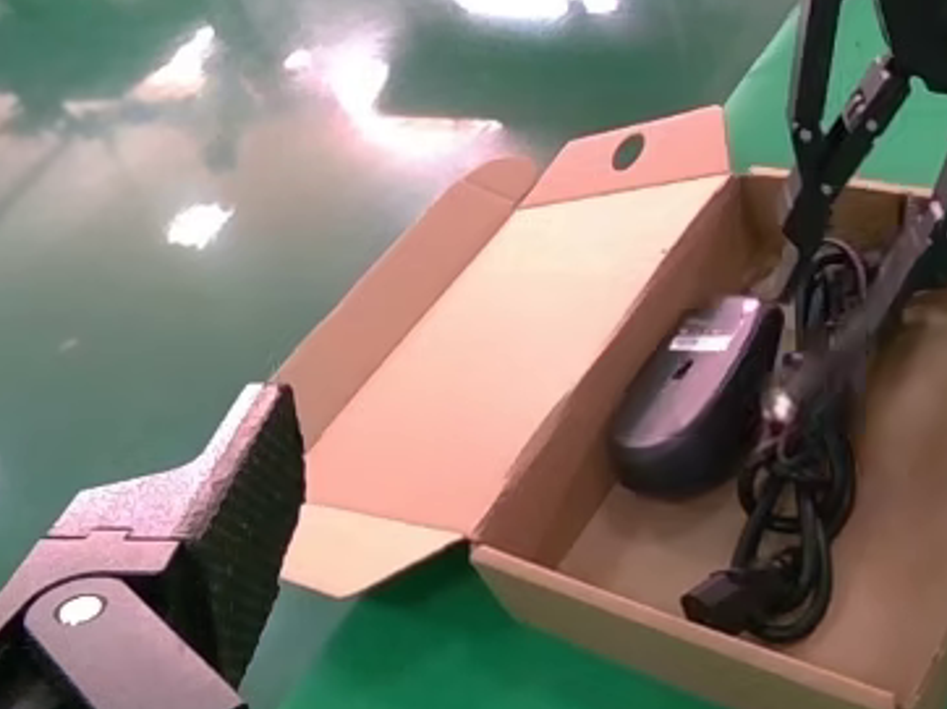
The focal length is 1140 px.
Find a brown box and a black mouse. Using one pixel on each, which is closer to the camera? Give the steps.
Brown box: pixel (739, 655), depth ≈ 38.9 cm
Black mouse: pixel (686, 409), depth ≈ 48.7 cm
Depths: 38.9 < 48.7
Answer: brown box
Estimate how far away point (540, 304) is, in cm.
59.8
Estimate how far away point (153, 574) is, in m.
0.117
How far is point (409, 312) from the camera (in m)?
0.628
